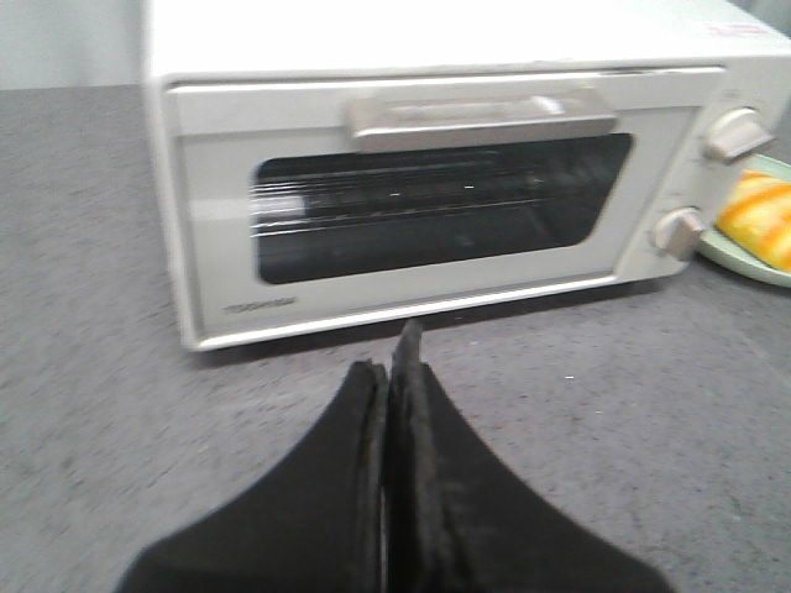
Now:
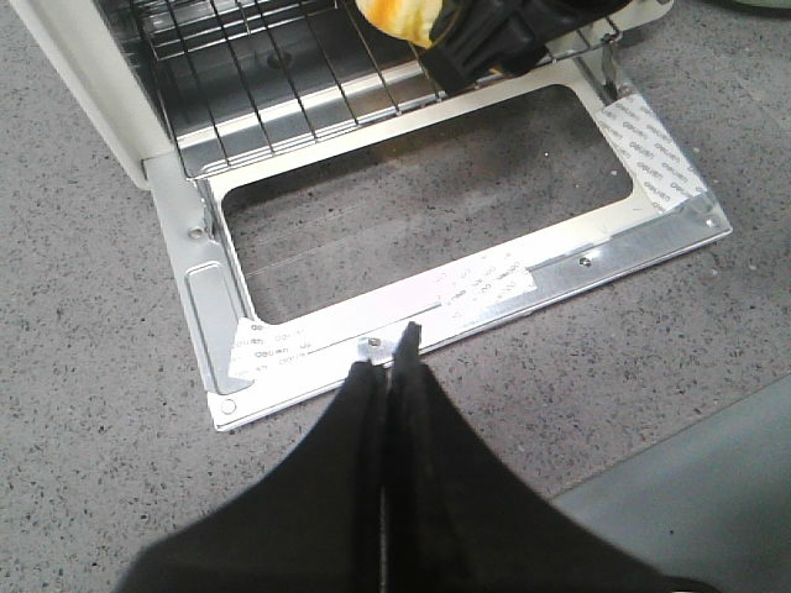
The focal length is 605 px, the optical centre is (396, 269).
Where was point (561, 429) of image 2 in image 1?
out of view
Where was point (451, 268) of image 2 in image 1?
hidden
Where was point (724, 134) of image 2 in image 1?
[734, 383]
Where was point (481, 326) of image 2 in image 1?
hidden
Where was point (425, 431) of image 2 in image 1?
on the gripper
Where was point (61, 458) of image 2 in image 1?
out of view
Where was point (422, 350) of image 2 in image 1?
hidden
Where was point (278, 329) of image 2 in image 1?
hidden
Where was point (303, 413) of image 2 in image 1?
out of view
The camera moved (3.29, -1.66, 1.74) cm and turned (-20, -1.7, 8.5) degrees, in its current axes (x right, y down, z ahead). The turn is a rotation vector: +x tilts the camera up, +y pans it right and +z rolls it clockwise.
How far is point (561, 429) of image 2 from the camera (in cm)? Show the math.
Same point in image 1: out of view, so can't triangulate
Depth by eye ≈ 31.4 cm
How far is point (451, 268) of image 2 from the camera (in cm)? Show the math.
Same point in image 1: hidden, so can't triangulate
Depth by eye ≈ 32.0 cm
